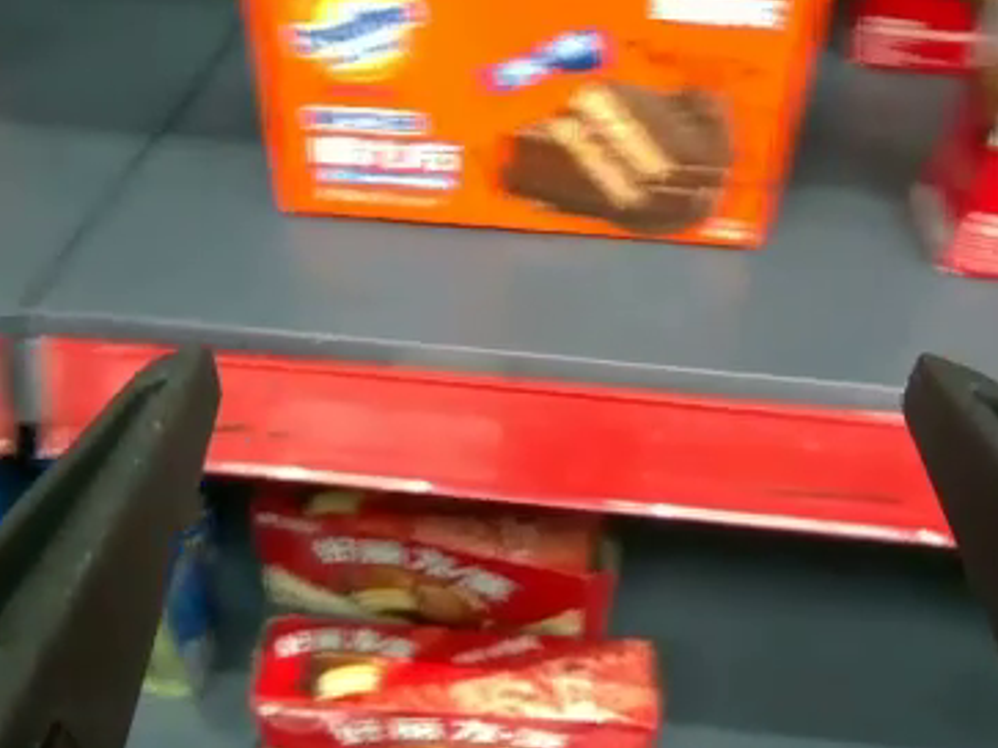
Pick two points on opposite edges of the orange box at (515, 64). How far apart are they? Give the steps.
Real size ≈ 18.4 cm
Edges: (251, 43), (805, 87)
Size in the image = √((805 - 251)² + (87 - 43)²) = 556 px
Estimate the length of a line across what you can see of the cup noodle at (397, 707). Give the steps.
Real size ≈ 24.3 cm
Edges: (253, 698), (659, 724)
Size in the image = √((659 - 253)² + (724 - 698)²) = 407 px
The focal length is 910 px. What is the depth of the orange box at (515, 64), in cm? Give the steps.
Distance from the camera = focal length × real size / size in the image = 910 × 18.4 / 556 = 30.1 cm
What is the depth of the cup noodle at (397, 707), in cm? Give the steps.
Distance from the camera = focal length × real size / size in the image = 910 × 24.3 / 407 = 54.3 cm
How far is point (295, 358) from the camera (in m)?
0.295
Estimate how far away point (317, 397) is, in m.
0.296
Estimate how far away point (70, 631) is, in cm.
8.2
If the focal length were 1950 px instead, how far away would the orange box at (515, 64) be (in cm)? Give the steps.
Distance from the camera = focal length × real size / size in the image = 1950 × 18.4 / 556 = 64.5 cm
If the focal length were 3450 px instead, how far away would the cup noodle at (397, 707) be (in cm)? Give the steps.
Distance from the camera = focal length × real size / size in the image = 3450 × 24.3 / 407 = 206.0 cm
